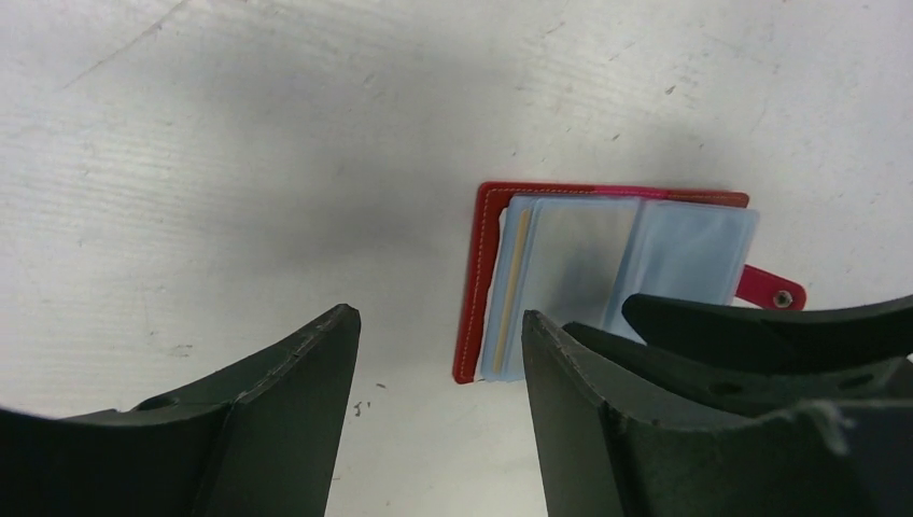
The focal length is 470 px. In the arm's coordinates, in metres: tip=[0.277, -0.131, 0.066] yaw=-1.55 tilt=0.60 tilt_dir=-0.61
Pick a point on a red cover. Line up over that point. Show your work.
Red cover: at (762, 284)
Where the gripper would land: (392, 253)
Gap right in the image ≈ 0.219 m
Gap up in the image ≈ -0.046 m
Image right, in the arm's axes = (cos(yaw), sin(yaw)) = (cos(-1.55), sin(-1.55)) = (0.021, -1.000)
Image up, in the arm's axes = (-sin(yaw), cos(yaw)) = (1.000, 0.021)
Move = gap right * image right + gap up * image up = 0.219 * (0.021, -1.000) + (-0.046) * (1.000, 0.021) = (-0.041, -0.220) m
Goal = tip + move = (0.277, -0.131) + (-0.041, -0.220) = (0.236, -0.351) m
Distance to move = sqrt((-0.041)^2 + (-0.220)^2) = 0.224 m
Lined up to begin with (within 0.02 m)? 0.224 >= 0.02, so no
